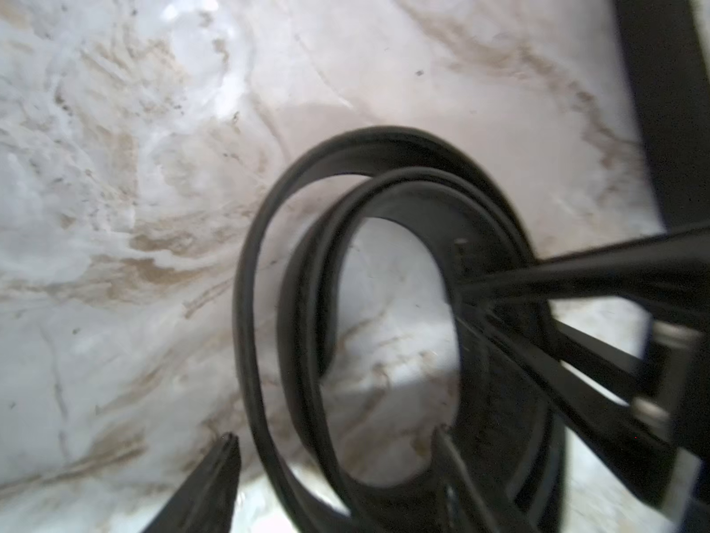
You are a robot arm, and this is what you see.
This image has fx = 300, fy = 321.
estimated depth of point (169, 208): 4.3 inches
point (456, 105) depth (from camera): 6.3 inches
which farther point (666, 353) vs point (38, 55): point (38, 55)
